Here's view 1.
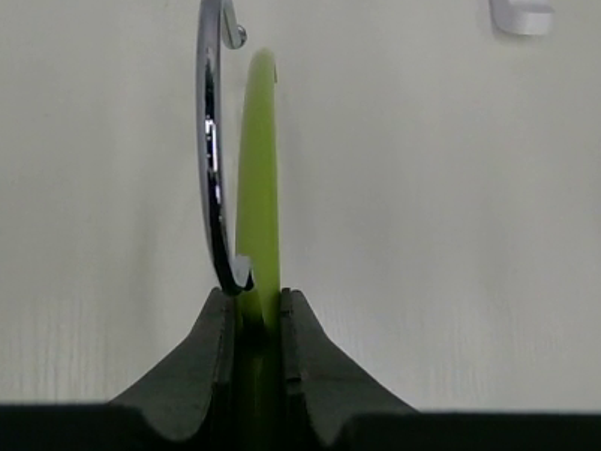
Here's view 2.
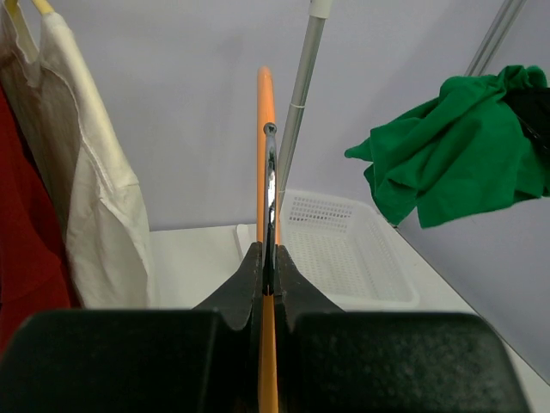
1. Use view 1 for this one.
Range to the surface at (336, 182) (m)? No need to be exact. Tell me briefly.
Roughly 0.37 metres from the viewpoint.
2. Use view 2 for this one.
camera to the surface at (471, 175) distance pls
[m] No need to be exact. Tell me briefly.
Estimated at 0.33 metres.
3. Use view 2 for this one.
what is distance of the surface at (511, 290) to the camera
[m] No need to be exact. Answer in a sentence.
The surface at (511, 290) sits about 0.80 metres away.
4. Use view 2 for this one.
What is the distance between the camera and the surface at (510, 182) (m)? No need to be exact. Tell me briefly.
Somewhere near 0.31 metres.
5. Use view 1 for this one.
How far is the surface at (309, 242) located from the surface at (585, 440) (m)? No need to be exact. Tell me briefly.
Roughly 0.32 metres in a straight line.
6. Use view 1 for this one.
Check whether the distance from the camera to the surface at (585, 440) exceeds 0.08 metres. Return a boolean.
False
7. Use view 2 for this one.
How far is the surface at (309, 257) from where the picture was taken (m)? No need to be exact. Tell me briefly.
0.81 metres or so.
